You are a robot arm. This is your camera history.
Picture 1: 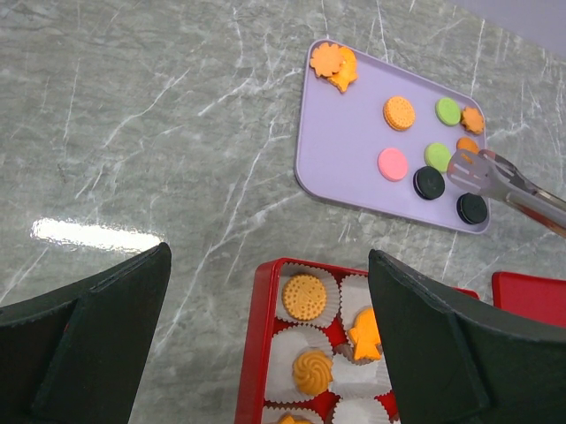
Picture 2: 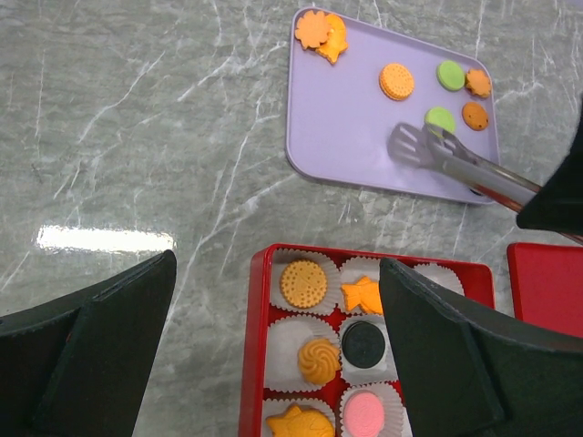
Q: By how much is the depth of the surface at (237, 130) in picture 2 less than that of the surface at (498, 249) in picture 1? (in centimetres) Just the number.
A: 12.3
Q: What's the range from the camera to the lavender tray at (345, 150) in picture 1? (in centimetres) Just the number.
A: 43.9
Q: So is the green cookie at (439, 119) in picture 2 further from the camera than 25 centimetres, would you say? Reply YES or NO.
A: YES
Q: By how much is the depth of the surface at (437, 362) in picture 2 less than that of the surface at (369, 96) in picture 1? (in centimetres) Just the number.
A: 38.2
